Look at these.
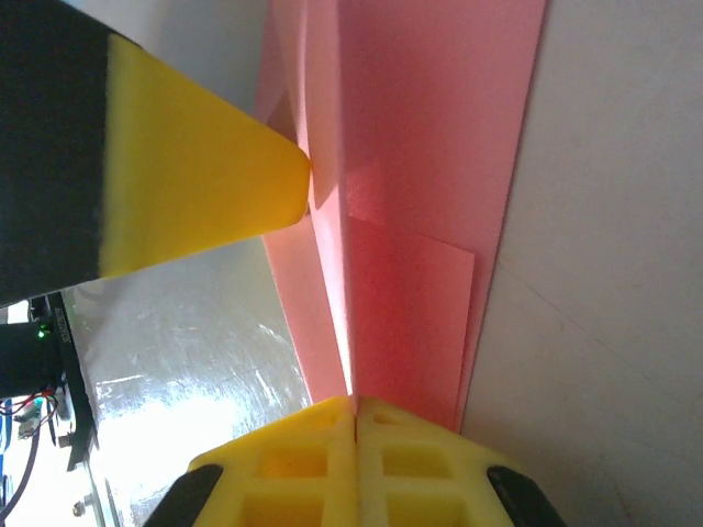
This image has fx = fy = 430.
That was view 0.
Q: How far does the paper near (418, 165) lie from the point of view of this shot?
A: 98 millimeters
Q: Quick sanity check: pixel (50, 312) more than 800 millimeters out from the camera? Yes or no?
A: No
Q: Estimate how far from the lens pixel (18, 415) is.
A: 372 millimeters
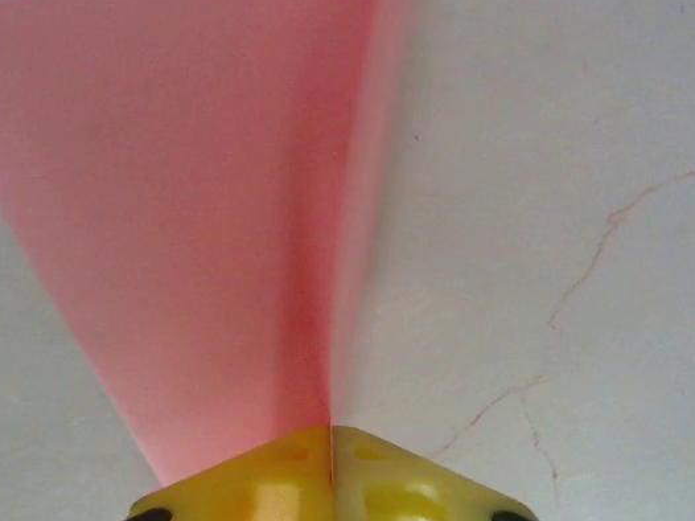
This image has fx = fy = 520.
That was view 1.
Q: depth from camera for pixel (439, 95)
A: 104 millimeters
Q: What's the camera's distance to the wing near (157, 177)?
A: 101 millimeters
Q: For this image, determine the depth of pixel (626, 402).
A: 144 millimeters
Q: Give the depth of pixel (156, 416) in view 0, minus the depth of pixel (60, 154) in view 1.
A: 123 millimeters
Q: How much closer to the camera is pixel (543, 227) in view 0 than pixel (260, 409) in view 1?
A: 47 millimeters
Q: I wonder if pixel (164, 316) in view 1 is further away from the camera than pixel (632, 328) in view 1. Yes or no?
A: No
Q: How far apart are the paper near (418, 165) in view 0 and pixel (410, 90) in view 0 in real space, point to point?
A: 17 millimeters
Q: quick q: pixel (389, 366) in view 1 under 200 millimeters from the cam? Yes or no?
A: Yes
